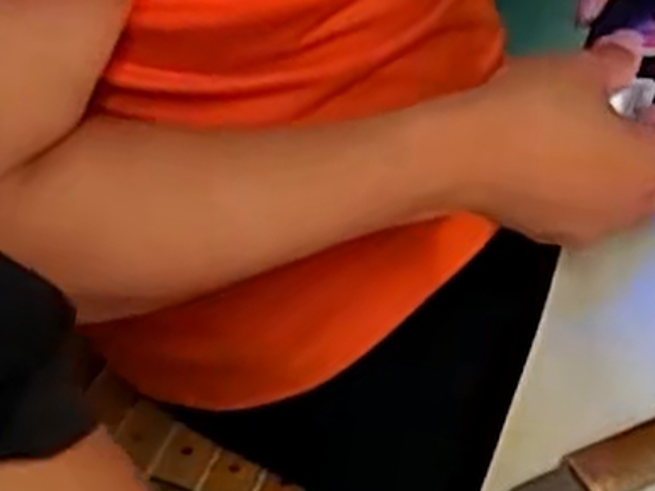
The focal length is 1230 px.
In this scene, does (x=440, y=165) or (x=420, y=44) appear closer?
(x=440, y=165)

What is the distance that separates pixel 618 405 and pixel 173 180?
0.224 m

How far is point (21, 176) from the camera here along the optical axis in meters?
0.509

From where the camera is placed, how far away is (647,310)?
1.983 ft

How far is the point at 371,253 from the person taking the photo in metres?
0.695

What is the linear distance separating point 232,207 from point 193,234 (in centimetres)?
2.0

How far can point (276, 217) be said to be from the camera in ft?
1.741

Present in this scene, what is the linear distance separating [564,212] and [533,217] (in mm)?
14

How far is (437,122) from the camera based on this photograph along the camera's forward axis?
0.523 meters

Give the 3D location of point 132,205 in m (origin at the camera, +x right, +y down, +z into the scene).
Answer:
(-0.079, -0.016, 0.517)

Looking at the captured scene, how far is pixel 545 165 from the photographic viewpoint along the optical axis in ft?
1.788

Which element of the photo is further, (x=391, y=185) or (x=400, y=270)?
(x=400, y=270)

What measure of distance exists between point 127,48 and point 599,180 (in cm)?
22.7

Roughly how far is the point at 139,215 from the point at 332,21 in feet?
0.535

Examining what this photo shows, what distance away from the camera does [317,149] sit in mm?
530

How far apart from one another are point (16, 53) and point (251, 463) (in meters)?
0.403

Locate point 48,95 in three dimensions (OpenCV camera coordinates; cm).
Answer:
(-11.0, -6.0, 50.9)

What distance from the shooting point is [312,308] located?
69.8 cm

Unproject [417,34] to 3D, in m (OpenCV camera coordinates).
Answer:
(0.050, -0.116, 0.679)

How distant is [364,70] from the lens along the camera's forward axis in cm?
67.1
